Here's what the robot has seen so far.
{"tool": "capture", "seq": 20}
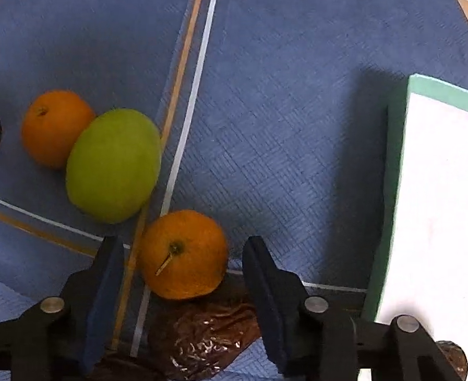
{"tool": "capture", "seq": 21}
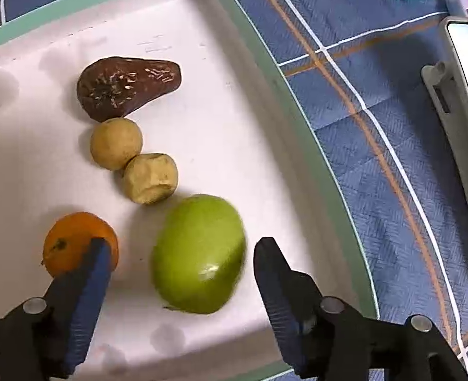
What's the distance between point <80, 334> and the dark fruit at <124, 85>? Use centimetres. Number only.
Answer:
11.5
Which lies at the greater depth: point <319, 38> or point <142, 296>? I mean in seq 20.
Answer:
point <319, 38>
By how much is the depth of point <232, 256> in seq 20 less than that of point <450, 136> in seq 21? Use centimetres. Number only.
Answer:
4.1
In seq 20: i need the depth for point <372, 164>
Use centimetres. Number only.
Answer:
14.5
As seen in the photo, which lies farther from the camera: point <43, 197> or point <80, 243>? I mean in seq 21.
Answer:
point <43, 197>
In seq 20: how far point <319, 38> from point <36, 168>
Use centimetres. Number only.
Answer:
17.1
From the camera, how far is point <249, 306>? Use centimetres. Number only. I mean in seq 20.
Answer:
11.3
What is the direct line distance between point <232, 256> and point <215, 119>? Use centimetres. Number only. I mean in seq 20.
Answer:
6.4
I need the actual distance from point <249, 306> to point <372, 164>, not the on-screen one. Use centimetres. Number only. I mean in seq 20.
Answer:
8.8
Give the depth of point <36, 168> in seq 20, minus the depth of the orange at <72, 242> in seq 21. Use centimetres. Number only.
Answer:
2.9
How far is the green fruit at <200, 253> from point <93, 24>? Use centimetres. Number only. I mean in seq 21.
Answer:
16.8
